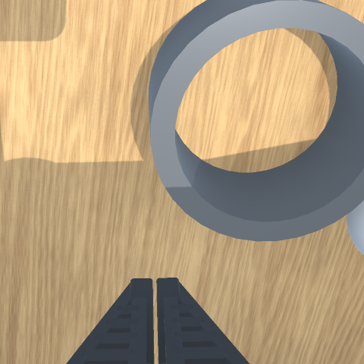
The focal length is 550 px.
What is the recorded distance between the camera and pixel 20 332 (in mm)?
297

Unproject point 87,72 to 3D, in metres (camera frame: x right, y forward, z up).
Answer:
(-0.041, 0.239, 0.048)

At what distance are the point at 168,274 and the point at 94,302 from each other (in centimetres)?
4.3

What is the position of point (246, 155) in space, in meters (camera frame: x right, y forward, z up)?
(0.031, 0.262, 0.012)

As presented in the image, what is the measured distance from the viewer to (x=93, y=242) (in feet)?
0.906

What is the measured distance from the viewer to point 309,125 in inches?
10.14

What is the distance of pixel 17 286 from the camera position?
284 millimetres

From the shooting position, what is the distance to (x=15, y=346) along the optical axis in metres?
0.301

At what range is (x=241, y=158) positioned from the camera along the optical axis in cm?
26.2

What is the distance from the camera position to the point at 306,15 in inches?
7.42

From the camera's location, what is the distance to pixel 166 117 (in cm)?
20.0

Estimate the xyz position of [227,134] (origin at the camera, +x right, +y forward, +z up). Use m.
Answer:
(0.021, 0.256, 0.022)

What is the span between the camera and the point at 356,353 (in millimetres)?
319
